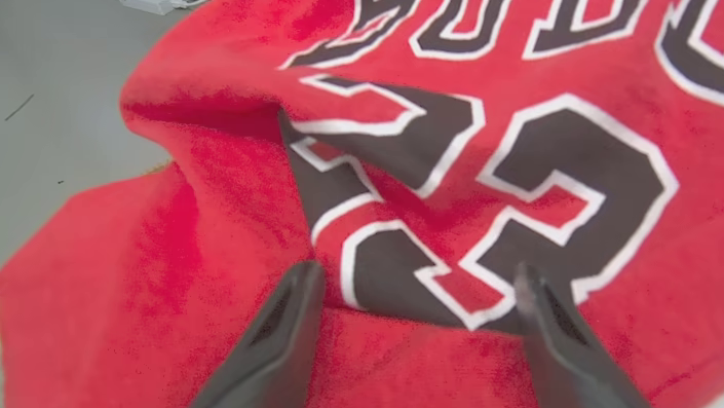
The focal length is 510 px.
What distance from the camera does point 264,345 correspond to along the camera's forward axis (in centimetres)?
8.1

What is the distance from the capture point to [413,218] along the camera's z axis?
11.0 cm

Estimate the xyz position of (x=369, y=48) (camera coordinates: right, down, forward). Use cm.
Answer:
(0.2, -4.4, 14.6)

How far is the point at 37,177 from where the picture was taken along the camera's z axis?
1.061 metres

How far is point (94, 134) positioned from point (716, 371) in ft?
3.982

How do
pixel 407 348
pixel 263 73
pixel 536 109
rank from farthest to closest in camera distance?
pixel 263 73, pixel 536 109, pixel 407 348

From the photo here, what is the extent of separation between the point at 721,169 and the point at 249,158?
0.351ft

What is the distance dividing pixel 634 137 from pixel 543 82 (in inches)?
0.90

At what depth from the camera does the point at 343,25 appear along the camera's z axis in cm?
17.0

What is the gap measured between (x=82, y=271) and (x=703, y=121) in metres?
0.147

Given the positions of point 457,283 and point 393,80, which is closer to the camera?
point 457,283

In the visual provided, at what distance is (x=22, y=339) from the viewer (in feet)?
0.429

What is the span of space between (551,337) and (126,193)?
12.0 centimetres

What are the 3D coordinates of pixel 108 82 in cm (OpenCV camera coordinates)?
(-57.8, -27.6, 125.1)

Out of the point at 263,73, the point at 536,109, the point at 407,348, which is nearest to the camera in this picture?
the point at 407,348

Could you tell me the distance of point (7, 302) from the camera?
0.468 feet

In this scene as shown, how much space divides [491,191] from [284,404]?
0.058 m

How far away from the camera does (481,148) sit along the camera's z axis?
4.05 inches

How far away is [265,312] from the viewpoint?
88 millimetres

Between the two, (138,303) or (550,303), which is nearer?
(550,303)

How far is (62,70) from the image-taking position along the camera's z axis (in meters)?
1.385

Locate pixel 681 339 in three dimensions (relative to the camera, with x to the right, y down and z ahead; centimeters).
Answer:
(5.1, 2.2, 7.2)
